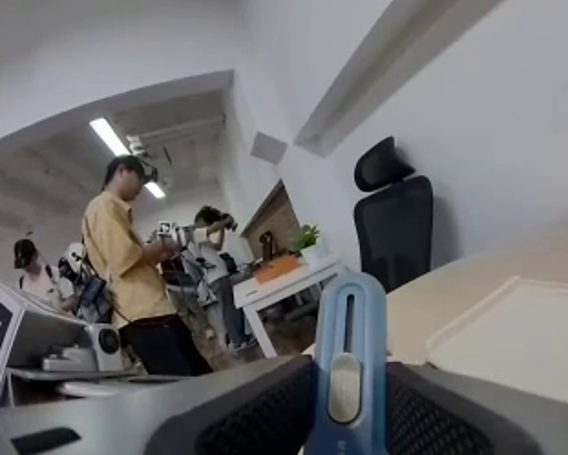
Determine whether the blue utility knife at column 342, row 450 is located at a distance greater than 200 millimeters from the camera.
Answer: Nope.
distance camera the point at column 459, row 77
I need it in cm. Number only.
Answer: 64.4
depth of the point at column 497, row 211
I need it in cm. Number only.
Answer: 69.0
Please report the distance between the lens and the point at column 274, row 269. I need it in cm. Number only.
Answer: 166.5
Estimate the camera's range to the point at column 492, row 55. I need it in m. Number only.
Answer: 0.516
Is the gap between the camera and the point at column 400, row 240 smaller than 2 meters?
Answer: Yep.
